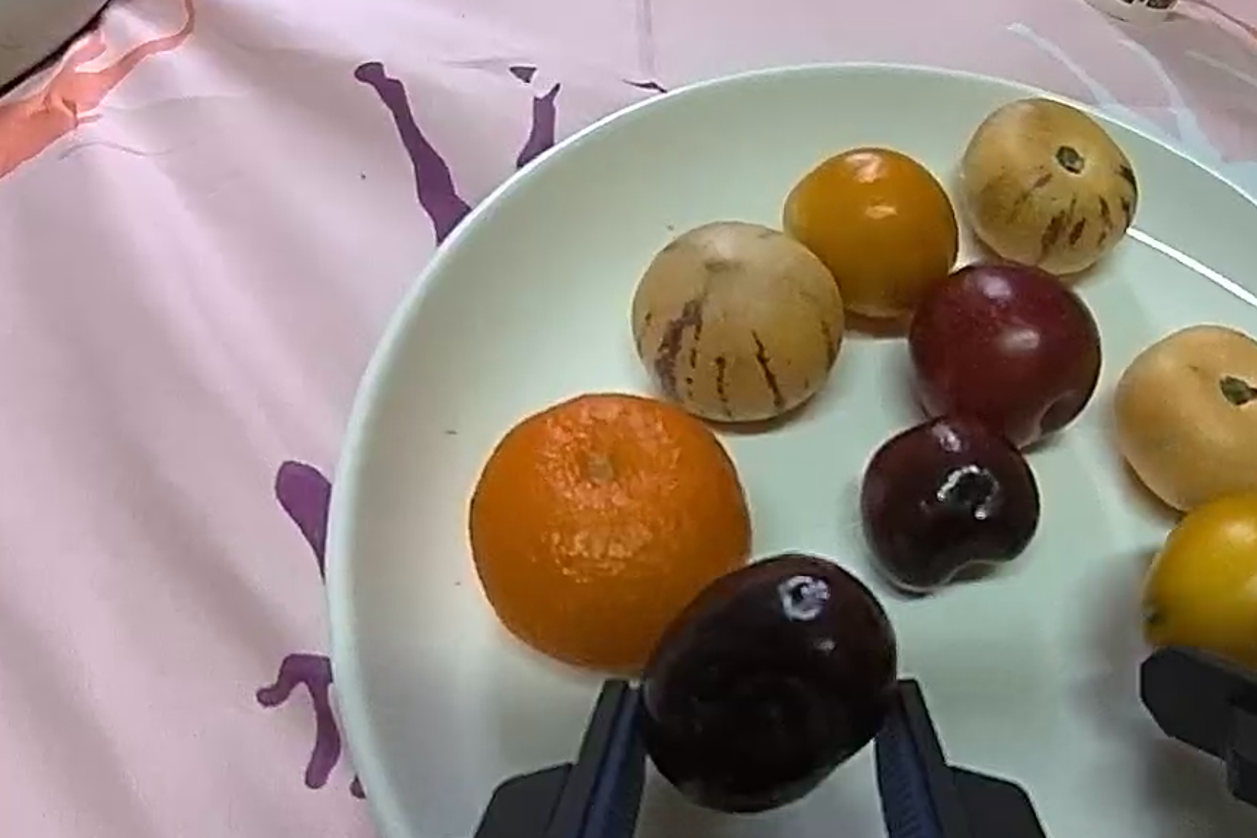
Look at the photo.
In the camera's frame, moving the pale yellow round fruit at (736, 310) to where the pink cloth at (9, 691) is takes 16.0 cm to the left, 7.9 cm down and 2.6 cm back.
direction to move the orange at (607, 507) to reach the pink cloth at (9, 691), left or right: left
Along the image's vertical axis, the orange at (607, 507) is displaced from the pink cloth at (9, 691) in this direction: up.
